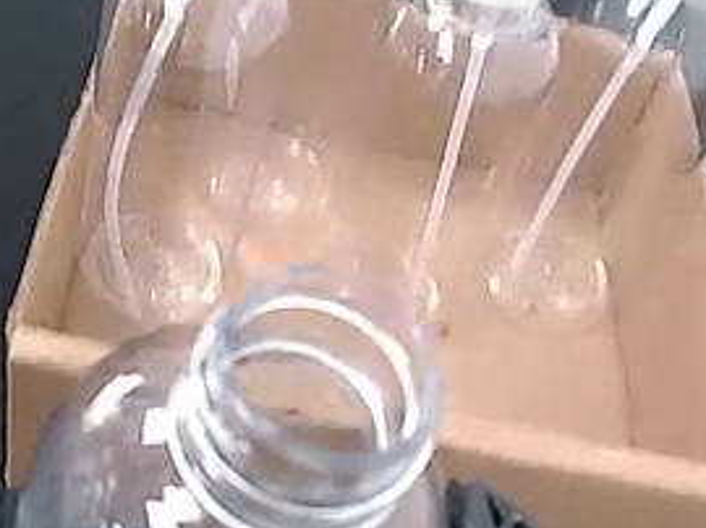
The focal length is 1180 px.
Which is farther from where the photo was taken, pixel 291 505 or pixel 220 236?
pixel 220 236

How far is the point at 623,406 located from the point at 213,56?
13.4 centimetres

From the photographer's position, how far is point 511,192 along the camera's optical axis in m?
0.349

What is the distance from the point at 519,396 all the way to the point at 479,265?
0.044m

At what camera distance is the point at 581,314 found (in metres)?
0.327

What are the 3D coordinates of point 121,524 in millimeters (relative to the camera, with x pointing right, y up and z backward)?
(-23, -26, -115)

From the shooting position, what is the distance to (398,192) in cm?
35.0

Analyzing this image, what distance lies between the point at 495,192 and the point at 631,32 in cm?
6.0

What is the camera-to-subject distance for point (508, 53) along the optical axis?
0.283 metres

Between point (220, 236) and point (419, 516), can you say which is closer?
point (419, 516)

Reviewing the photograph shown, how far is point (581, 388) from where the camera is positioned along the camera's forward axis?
12.26 inches

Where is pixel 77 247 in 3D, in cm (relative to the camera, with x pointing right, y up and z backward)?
(-6.9, 0.5, -29.4)

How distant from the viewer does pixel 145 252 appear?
0.312 metres

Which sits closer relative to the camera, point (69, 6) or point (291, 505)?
point (291, 505)

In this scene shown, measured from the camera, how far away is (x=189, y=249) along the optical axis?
31.6 cm

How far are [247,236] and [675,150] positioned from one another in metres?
0.110

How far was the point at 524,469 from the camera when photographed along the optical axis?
0.245 meters

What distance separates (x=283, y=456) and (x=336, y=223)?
231 millimetres

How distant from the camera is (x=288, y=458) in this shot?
0.107 metres

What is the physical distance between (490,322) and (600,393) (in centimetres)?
3.2

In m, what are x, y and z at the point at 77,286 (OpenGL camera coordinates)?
(-0.070, -0.006, -0.298)
